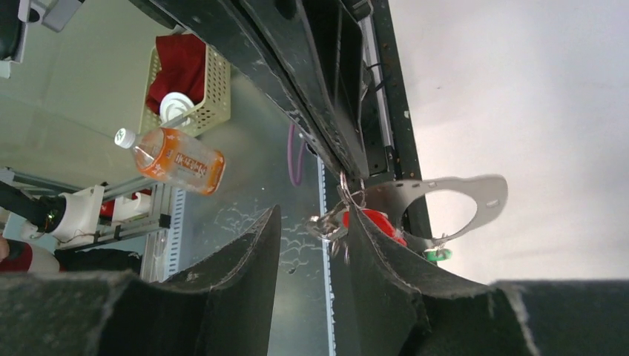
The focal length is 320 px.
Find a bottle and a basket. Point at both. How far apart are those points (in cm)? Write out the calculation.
Bottle: at (176, 159), depth ≈ 55.7 cm
Basket: at (211, 113), depth ≈ 67.4 cm
Gap across the image ≈ 10.8 cm
Depth gap = 67.4 - 55.7 = 11.7 cm
Distance = √(gap across the image² + depth gap²) = √(10.8² + 11.7²) = 15.9 cm
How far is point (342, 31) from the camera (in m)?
0.153
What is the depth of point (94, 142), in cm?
151.4
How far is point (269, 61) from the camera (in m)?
0.125
